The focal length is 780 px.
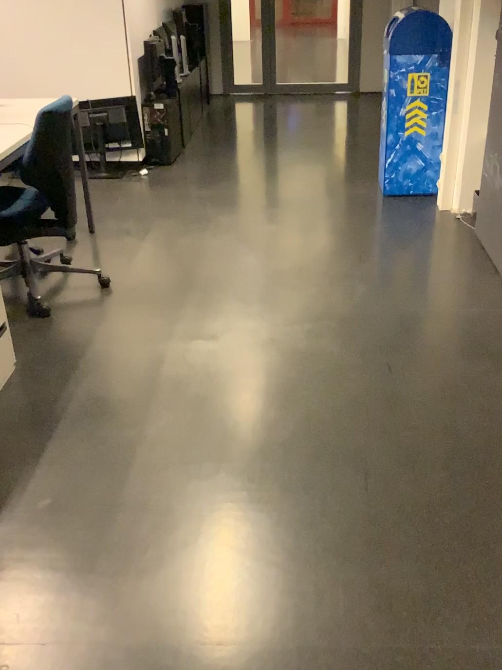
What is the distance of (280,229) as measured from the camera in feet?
14.7

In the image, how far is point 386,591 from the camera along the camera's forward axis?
6.36 ft

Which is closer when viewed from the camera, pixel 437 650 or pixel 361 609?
pixel 437 650

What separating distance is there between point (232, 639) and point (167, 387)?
1.26 metres

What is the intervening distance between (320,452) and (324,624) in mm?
732

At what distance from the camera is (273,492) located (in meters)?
2.33

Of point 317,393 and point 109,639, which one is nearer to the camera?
point 109,639

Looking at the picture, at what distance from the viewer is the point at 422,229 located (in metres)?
4.45

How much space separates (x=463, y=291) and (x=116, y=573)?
2.28 m

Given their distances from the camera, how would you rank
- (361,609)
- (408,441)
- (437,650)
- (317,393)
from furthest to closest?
(317,393) > (408,441) > (361,609) > (437,650)

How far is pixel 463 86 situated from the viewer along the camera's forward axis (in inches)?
175

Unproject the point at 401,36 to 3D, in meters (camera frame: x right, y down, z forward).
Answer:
(0.91, -1.81, 4.78)

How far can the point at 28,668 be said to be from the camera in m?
1.76

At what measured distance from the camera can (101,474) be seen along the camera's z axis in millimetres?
2439

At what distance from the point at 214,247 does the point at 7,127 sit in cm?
119

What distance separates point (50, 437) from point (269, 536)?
900mm

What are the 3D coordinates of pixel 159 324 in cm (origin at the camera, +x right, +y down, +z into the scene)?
(-40, -4, 342)

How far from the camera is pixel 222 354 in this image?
3.16 meters

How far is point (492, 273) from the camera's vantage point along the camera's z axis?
3.84 m

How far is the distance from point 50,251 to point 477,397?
2.39m

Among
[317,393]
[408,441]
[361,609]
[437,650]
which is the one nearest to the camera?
[437,650]

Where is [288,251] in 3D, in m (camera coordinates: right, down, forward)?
(0.20, -0.44, 4.18)

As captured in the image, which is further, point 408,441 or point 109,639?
point 408,441
